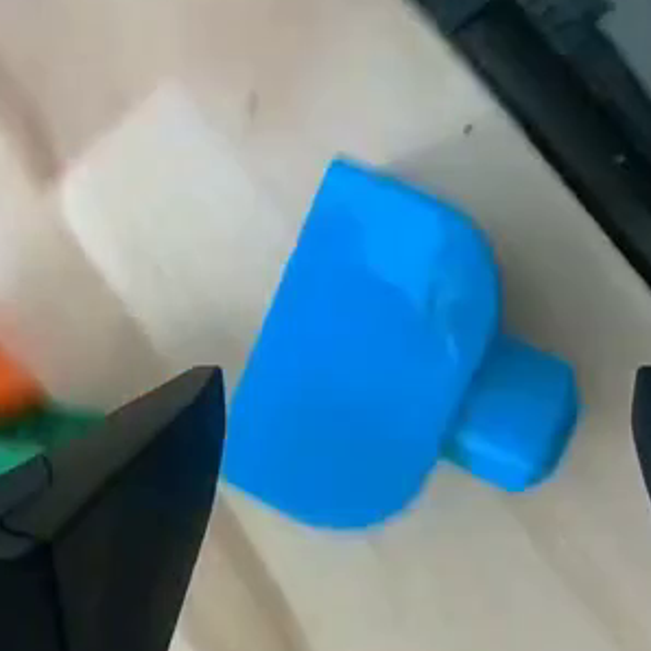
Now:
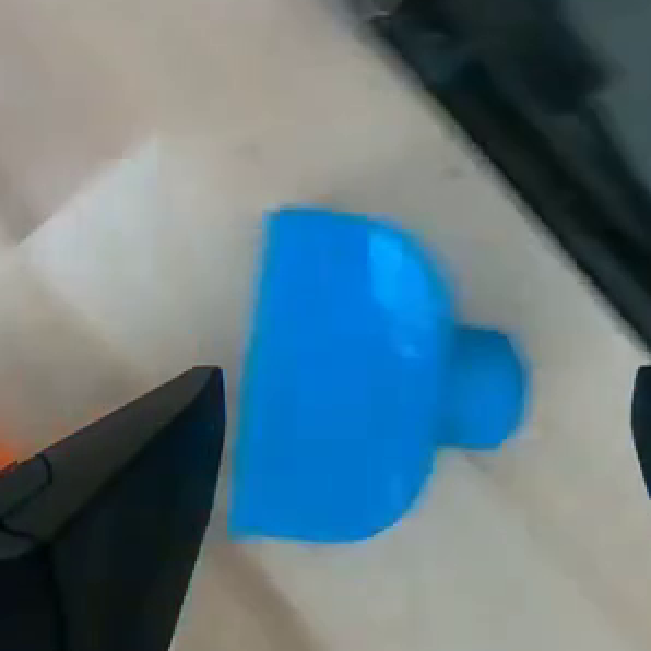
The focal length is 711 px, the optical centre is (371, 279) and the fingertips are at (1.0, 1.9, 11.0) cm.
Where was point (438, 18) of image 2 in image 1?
out of view
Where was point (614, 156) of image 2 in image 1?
[640, 93]
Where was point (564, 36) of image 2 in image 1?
out of view
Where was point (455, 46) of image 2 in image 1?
out of view
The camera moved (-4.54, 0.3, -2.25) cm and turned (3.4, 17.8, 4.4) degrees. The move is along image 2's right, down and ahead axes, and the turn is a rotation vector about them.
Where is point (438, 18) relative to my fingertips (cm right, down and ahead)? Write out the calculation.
Same point in image 1: out of view, so can't triangulate
Depth by eye ≈ 15.3 cm
Right of the camera = (x − centre x) × depth ÷ focal length = (438 − 371) × 15.3 ÷ 711 = 1.4 cm
Down from the camera = (y − centre y) × depth ÷ focal length = (18 − 279) × 15.3 ÷ 711 = -5.6 cm
From the fingertips = (right, down, depth) − fingertips = (1.4, -5.6, 15.3) − (1.0, 1.9, 11.0) = (0.4, -7.5, 4.3) cm
Is that point where the fingertips would close? no
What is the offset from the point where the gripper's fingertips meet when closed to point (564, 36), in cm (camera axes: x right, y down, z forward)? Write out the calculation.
Same point in image 1: out of view, so can't triangulate
Depth by eye ≈ 13.3 cm
Right of the camera = (x − centre x) × depth ÷ focal length = (564 − 371) × 13.3 ÷ 711 = 3.6 cm
Down from the camera = (y − centre y) × depth ÷ focal length = (36 − 279) × 13.3 ÷ 711 = -4.5 cm
From the fingertips = (right, down, depth) − fingertips = (3.6, -4.5, 13.3) − (1.0, 1.9, 11.0) = (2.6, -6.4, 2.3) cm
Is that point where the fingertips would close? no
